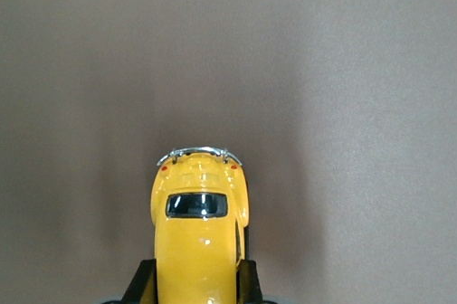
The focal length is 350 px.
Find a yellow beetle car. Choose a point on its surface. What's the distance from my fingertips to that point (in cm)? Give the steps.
Where the fingertips would meet: pixel (197, 279), depth ≈ 16.4 cm
Yellow beetle car: pixel (199, 202), depth ≈ 14.2 cm
Ahead = object depth - fingertip depth = 14.2 - 16.4 = -2.2 cm
Right of the fingertips ≈ 0.2 cm
Down from the fingertips ≈ -4.0 cm
Total distance = √(ahead² + right² + down²) = √((-2.2)² + 0.2² + (-4.0)²) = 4.6 cm
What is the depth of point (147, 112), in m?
0.17
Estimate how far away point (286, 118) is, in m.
0.16
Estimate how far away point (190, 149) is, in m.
0.17
